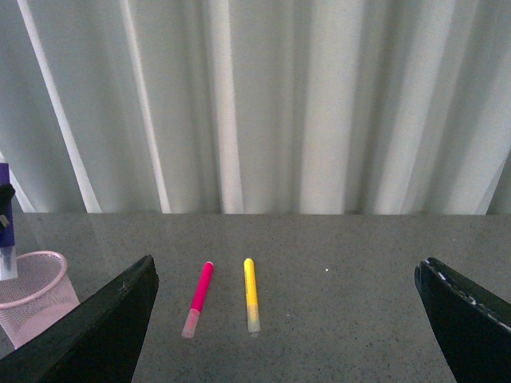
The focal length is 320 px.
**Question:** Shift needed to aim at the pink pen at (188,330), excluding any forward motion, in cm?
**Answer:** left: 9.6, down: 29.2

**Question:** How much approach distance remains between the fingertips and the pink pen at (188,330), in cm?
**Answer:** 19.4

